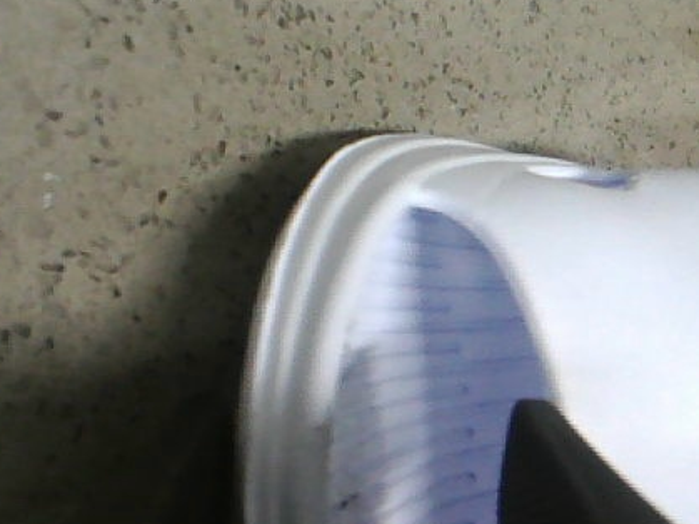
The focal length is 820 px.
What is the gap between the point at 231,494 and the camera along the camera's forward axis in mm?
106

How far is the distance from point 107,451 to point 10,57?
0.188 feet

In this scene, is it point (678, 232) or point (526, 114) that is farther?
point (526, 114)

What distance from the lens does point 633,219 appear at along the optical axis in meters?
0.15

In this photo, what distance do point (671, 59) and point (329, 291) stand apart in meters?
0.21

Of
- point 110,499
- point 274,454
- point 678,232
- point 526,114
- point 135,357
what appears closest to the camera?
point 110,499

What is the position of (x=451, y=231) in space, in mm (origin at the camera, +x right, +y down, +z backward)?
(17, -5, -140)

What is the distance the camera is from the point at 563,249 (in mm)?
140

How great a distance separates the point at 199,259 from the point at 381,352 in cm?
3.3

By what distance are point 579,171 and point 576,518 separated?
0.304 ft

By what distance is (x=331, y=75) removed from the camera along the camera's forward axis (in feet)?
0.52

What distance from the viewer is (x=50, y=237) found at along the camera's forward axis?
118mm

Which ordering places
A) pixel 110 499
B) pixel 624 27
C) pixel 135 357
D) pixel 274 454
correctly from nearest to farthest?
1. pixel 110 499
2. pixel 274 454
3. pixel 135 357
4. pixel 624 27

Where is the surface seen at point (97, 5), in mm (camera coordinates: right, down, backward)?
(-38, -39, -125)

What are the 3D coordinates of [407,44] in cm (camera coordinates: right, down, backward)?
(1.3, -4.7, -17.6)

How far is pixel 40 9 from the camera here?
0.12 meters

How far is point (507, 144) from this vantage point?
20.1cm

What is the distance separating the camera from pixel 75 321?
0.12 m

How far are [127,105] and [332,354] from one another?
0.05m

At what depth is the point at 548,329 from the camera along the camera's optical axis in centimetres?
13.0

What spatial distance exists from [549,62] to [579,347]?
0.11 m

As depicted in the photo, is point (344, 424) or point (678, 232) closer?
point (344, 424)

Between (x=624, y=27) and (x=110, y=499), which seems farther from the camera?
(x=624, y=27)
